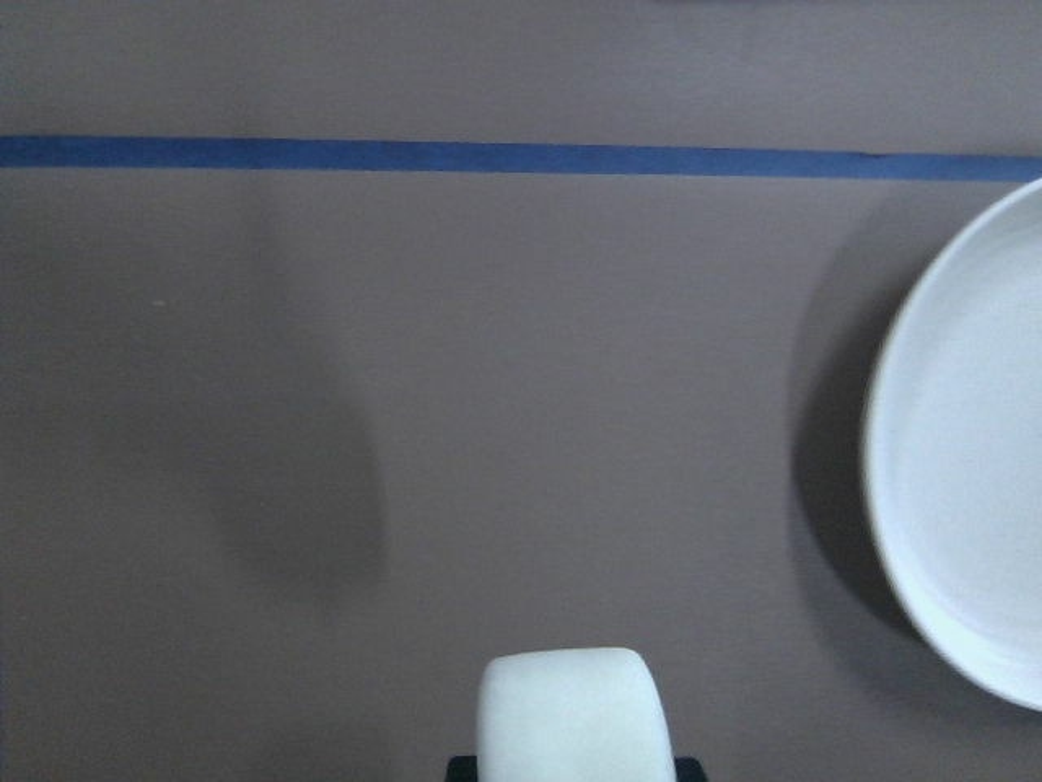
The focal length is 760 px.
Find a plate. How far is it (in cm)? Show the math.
Pixel: (953, 414)
Opposite edges: (952, 241), (952, 663)
Apparent span = 663 - 241 = 422 px
Physical span ~ 14.6 cm
Distance from the camera = focal length * physical span / apparent span = 760 * 14.6 / 422 = 26.3 cm
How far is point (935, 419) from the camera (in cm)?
28.1
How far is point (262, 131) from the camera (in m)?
0.243
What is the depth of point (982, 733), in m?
0.292
